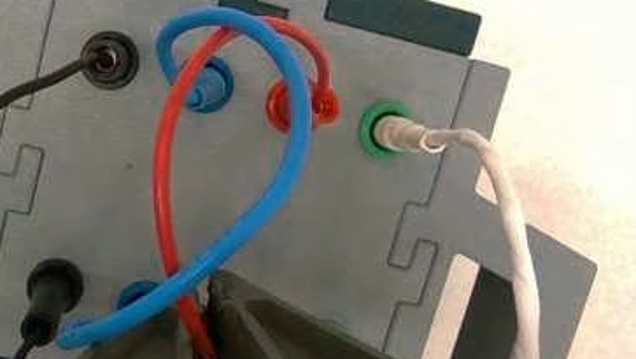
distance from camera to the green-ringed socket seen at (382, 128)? 180 millimetres
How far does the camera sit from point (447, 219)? 195 millimetres
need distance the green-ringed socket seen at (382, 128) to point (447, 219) 31 millimetres
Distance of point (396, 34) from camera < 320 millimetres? yes
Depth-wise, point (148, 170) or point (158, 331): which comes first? point (158, 331)
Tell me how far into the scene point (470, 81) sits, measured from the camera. 191 millimetres
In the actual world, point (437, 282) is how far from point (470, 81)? 51 millimetres
